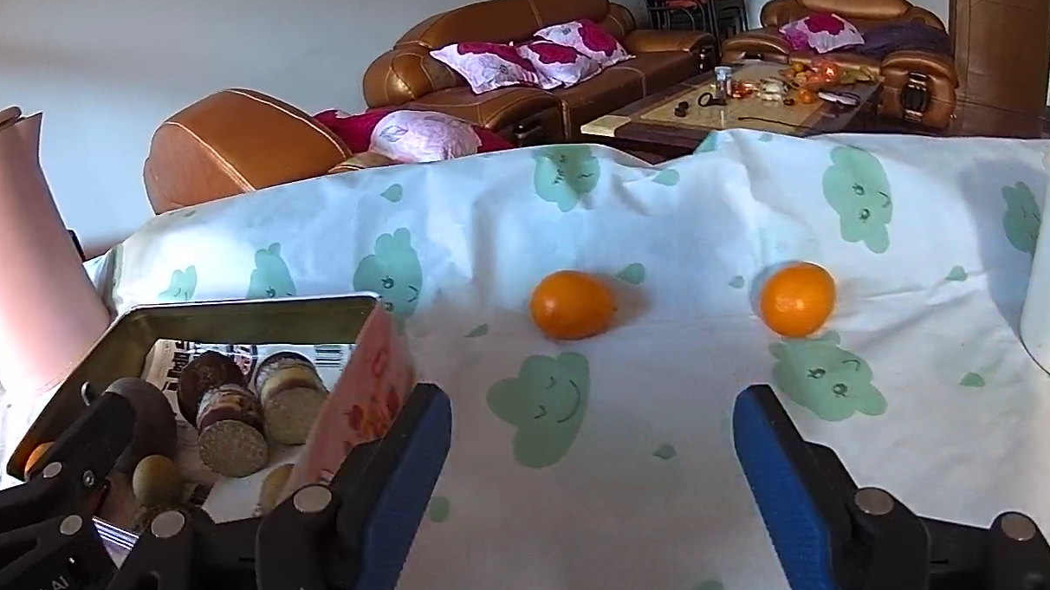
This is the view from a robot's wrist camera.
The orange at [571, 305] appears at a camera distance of 10 in.
